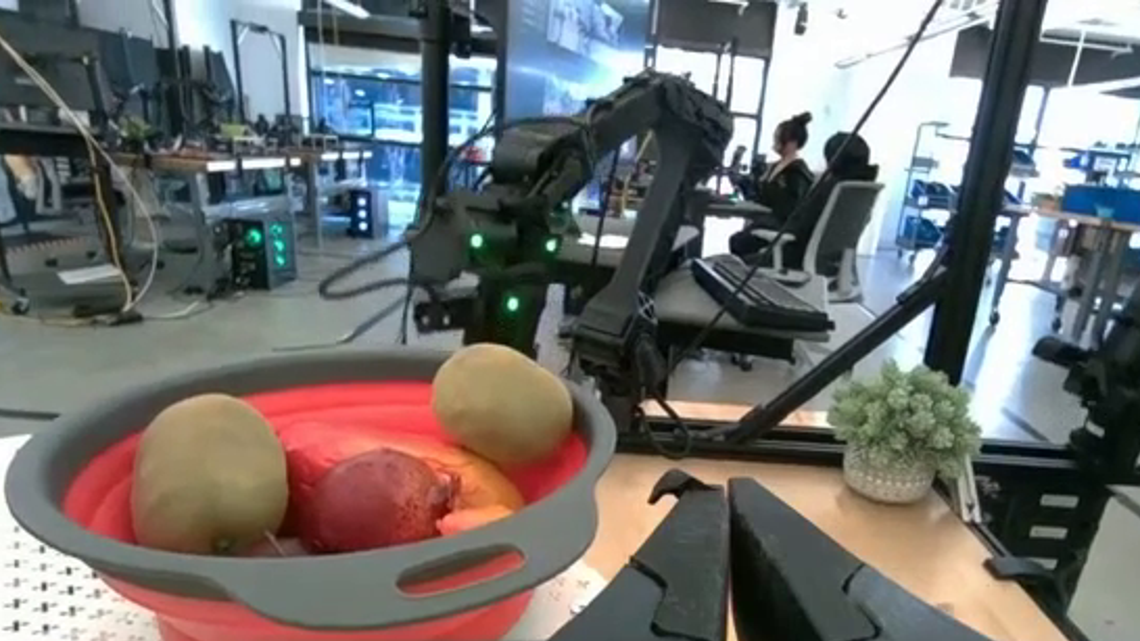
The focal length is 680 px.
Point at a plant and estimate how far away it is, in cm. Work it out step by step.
Position in the image: (900, 418)
Edges: (836, 396), (979, 432)
Apparent size = √((979 - 836)² + (432 - 396)²) = 147 px
Actual size ≈ 14.1 cm
Depth = focal length × actual size / apparent size = 680 × 14.1 / 147 = 65.2 cm
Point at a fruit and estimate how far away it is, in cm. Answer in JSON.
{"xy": [209, 460], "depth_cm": 23.6}
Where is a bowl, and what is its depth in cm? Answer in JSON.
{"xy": [437, 591], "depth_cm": 17.9}
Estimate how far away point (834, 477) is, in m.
0.760
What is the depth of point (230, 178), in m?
4.744
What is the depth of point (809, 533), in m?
0.083
